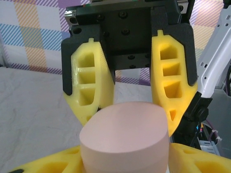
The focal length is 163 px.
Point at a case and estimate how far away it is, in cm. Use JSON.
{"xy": [126, 144], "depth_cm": 6.3}
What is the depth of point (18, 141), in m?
0.393
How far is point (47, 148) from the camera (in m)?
0.387
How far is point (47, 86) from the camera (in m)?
0.605
